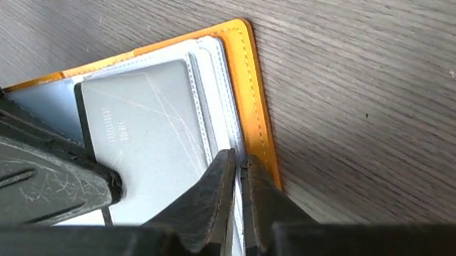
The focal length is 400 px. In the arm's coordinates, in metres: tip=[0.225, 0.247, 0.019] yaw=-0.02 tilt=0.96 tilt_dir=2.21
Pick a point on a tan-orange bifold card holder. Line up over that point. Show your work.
Tan-orange bifold card holder: at (171, 102)
Spot straight below the gripper: (238, 160)
Gap right in the image: about -0.025 m
Gap up in the image: about 0.020 m
Image right, in the arm's axes = (cos(yaw), sin(yaw)) = (cos(-0.02), sin(-0.02)) = (1.000, -0.020)
Image up, in the arm's axes = (-sin(yaw), cos(yaw)) = (0.020, 1.000)
Move = gap right * image right + gap up * image up = -0.025 * (1.000, -0.020) + 0.020 * (0.020, 1.000) = (-0.025, 0.021) m
Target = tip + move = (0.225, 0.247) + (-0.025, 0.021) = (0.200, 0.268) m
Distance to move = sqrt((-0.025)^2 + 0.021^2) = 0.033 m
Already lined up (within 0.02 m)? 0.033 >= 0.02, so no
